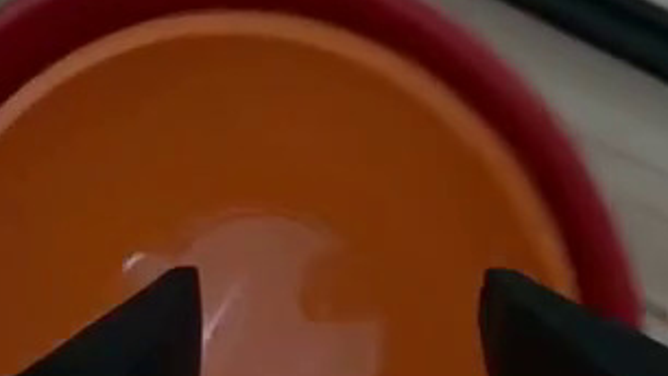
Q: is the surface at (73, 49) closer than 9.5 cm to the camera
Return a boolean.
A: false
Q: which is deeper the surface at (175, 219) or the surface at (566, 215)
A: the surface at (175, 219)
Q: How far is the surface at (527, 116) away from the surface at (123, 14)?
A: approx. 13 cm
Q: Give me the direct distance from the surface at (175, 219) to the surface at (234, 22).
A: approx. 10 cm
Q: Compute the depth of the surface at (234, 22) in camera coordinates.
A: approx. 22 cm
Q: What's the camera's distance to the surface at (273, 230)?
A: approx. 28 cm
